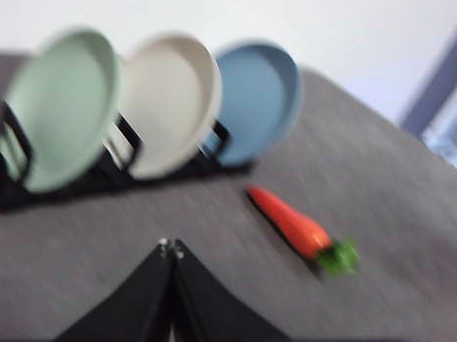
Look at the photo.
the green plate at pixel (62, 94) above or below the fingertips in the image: above
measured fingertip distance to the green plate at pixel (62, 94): 42.7 centimetres
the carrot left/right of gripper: right
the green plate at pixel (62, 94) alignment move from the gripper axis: 12.6 centimetres left / 3.6 centimetres down
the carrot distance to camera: 54.8 centimetres
